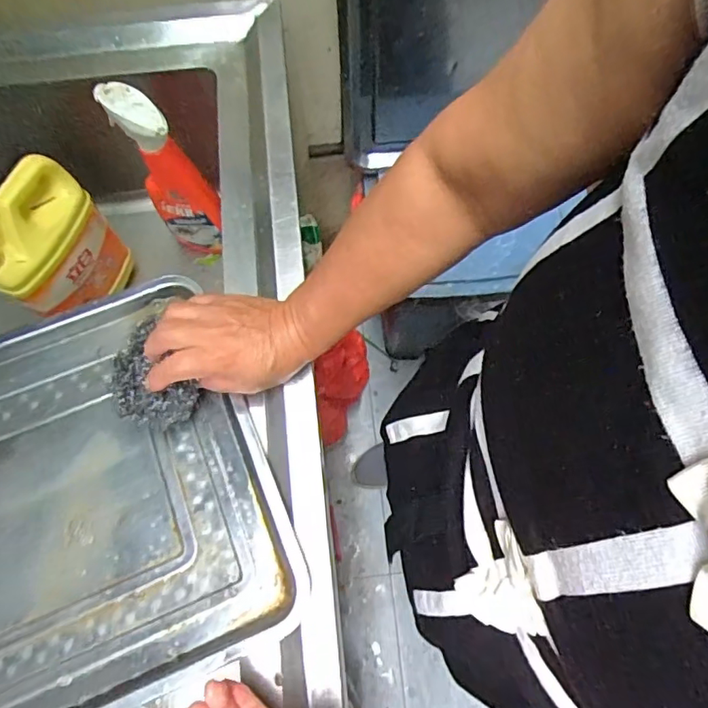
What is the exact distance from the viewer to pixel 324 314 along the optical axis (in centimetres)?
40.1

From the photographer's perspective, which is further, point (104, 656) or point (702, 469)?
point (104, 656)

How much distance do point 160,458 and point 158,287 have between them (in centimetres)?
16.0

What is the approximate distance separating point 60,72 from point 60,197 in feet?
0.43

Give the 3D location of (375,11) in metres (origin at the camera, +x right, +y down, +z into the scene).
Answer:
(0.027, -0.435, 0.683)

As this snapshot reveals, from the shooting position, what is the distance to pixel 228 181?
529 mm

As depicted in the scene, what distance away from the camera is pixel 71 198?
578 millimetres

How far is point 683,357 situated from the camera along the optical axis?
157 mm

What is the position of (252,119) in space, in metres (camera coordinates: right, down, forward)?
(-0.105, -0.242, 0.553)

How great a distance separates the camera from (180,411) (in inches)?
17.10

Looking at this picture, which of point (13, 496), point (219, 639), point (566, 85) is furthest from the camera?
point (13, 496)

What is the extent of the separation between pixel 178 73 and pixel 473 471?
53.3 cm

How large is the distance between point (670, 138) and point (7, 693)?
528mm

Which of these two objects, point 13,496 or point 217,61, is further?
point 217,61

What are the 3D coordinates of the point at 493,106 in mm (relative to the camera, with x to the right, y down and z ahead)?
(68, -121, 264)

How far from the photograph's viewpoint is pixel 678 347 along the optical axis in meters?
0.16

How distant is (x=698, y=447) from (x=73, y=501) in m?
0.45

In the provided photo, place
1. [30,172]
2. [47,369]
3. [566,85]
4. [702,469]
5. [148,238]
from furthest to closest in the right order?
[148,238], [30,172], [47,369], [566,85], [702,469]

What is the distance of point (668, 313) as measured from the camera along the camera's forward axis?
0.526ft

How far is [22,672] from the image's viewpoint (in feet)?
1.31

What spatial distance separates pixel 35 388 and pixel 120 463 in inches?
4.37

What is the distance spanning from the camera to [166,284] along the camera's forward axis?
50.0cm

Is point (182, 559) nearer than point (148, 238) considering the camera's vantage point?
Yes
